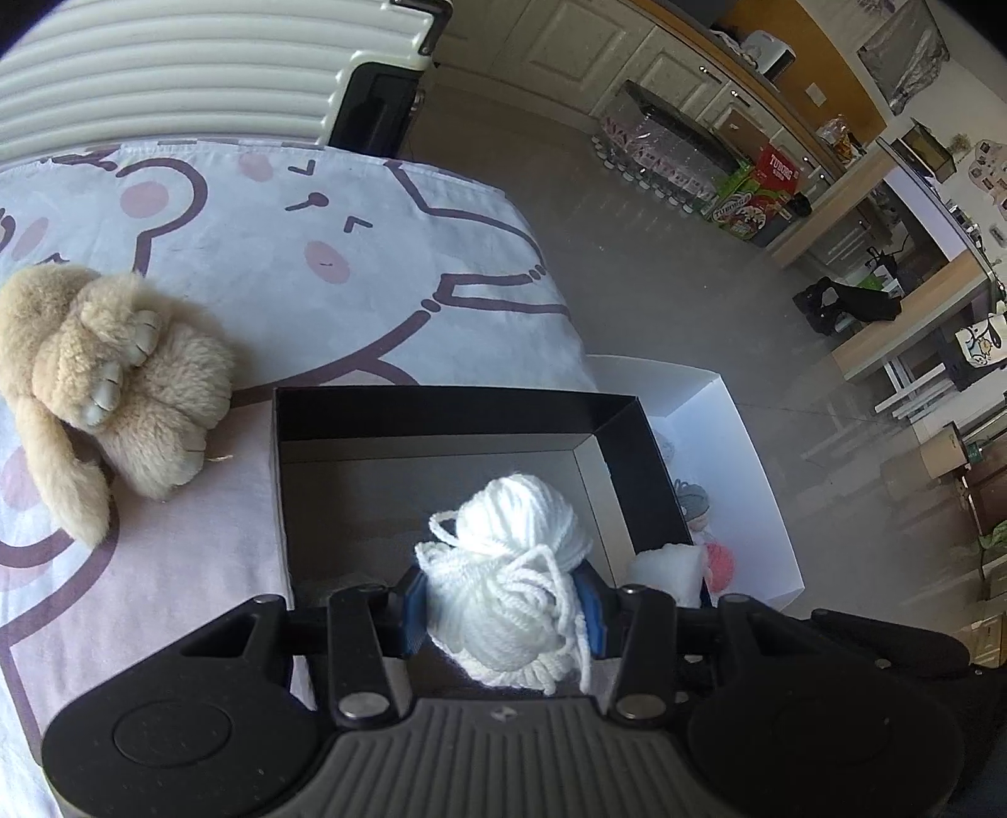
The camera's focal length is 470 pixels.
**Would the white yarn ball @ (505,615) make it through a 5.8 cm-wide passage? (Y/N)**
Y.

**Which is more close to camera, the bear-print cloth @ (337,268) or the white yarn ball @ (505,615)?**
The white yarn ball.

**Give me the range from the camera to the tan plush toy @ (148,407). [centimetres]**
16 cm.

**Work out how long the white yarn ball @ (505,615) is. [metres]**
0.06 m.

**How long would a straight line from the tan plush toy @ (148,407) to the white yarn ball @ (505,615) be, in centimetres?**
17 cm.

